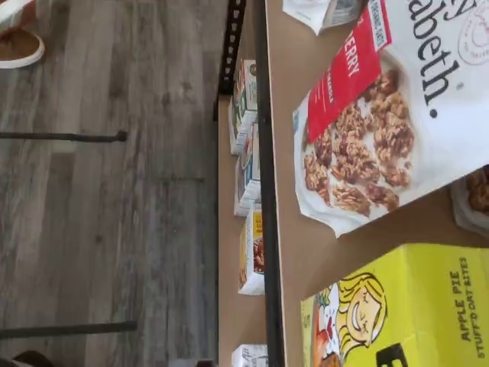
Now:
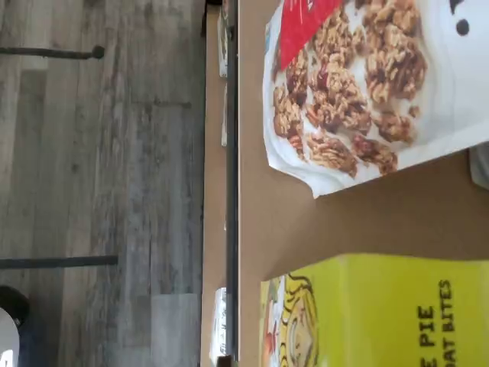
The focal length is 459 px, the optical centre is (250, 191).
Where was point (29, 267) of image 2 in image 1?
[53, 335]
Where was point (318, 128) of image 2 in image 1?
[341, 181]
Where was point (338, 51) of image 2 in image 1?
[354, 129]
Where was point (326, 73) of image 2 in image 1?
[346, 143]
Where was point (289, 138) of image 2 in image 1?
[318, 191]
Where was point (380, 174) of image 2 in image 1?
[387, 211]
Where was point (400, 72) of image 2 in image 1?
[397, 140]
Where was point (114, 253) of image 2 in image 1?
[134, 319]
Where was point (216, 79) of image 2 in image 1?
[227, 156]
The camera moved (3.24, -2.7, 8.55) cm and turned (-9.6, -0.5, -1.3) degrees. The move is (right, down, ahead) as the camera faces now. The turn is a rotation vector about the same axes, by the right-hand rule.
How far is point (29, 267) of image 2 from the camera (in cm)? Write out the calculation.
In image 1: (53, 335)
Lens distortion: small
With the camera's turn undone = (53, 335) rotated by (9.6, 0.5, 1.3) degrees = (62, 249)
Disparity in x = 62 - 29 = 33 px
Pixels from centre = 62 - 250 = -188 px
Depth = (focal length · move right - pixels from centre · move ahead) / disparity = (459 · 3.24 - (-188) · 8.55) / 33 = (1487.16 - (-1607.4)) / 33 = 3094.56 / 33 = 93.8 cm
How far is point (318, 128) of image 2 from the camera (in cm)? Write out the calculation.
In image 1: (341, 181)
Lens distortion: small
With the camera's turn undone = (341, 181) rotated by (9.6, 0.5, 1.3) degrees = (348, 105)
Disparity in x = 348 - 318 = 30 px
Pixels from centre = 348 - 250 = 98 px
Depth = (focal length · move right - pixels from centre · move ahead) / disparity = (459 · 3.24 - 98 · 8.55) / 30 = (1487.16 - 837.9) / 30 = 649.26 / 30 = 21.6 cm
